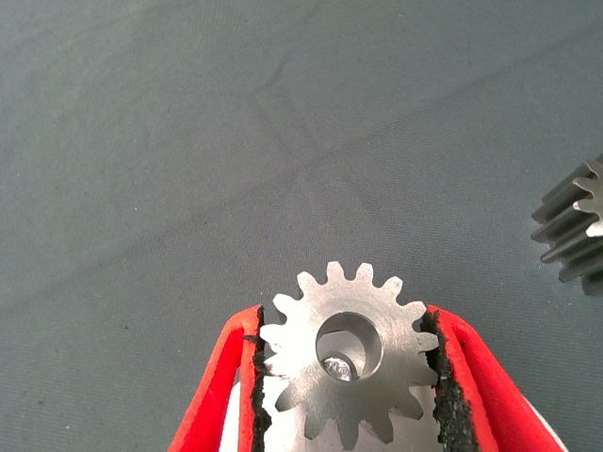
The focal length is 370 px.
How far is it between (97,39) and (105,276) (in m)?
0.152

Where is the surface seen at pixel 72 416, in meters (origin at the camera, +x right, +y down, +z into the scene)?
(-0.090, 0.071, 0.138)

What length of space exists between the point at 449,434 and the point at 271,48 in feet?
0.668

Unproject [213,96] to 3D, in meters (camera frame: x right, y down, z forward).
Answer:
(-0.050, -0.072, 0.195)

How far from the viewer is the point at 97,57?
211 millimetres

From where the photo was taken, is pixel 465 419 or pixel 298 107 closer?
pixel 465 419

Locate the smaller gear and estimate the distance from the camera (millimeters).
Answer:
(400, 381), 78 millimeters

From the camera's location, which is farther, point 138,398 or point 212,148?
point 212,148

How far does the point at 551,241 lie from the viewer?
0.151m

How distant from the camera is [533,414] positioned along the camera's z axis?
0.211ft

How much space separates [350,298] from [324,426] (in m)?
0.028

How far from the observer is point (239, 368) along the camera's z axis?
0.082 metres

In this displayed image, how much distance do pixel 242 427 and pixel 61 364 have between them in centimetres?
11.9

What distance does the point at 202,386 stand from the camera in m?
0.070

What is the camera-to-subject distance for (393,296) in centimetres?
8.7

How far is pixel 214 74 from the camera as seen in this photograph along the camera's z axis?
7.94 inches

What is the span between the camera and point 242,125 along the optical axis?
0.187 metres

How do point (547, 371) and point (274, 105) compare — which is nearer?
point (547, 371)
